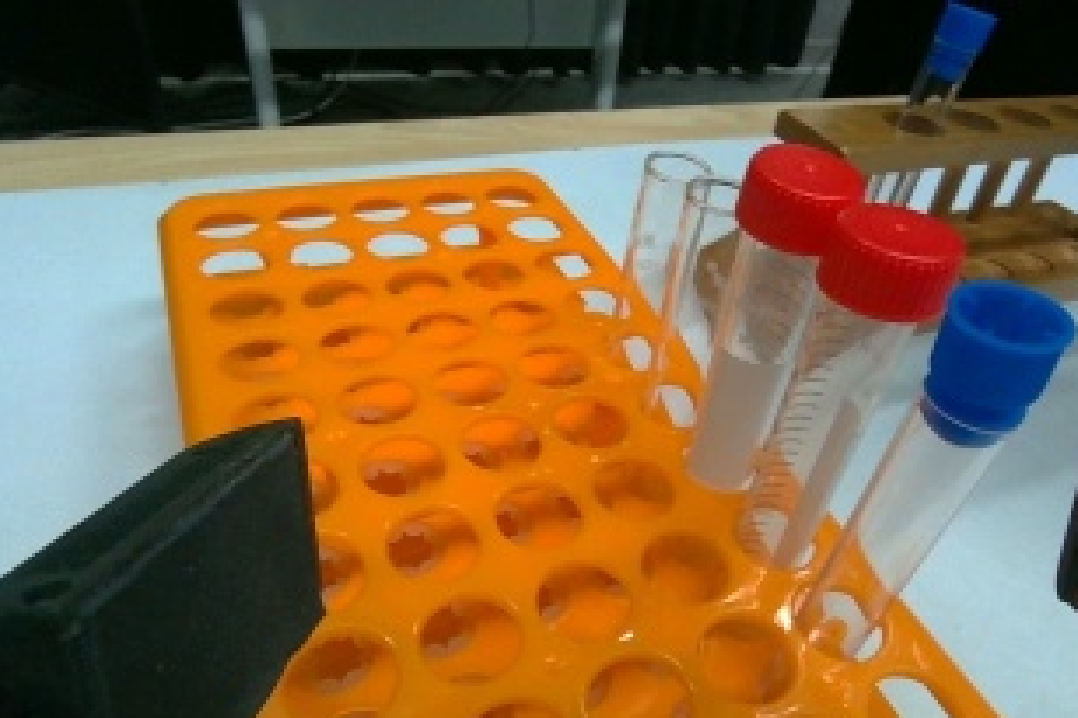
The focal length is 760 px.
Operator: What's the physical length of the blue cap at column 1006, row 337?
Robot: Approx. 2 centimeters
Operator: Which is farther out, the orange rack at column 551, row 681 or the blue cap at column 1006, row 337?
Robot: The orange rack
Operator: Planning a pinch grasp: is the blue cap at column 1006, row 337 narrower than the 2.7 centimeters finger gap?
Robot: Yep
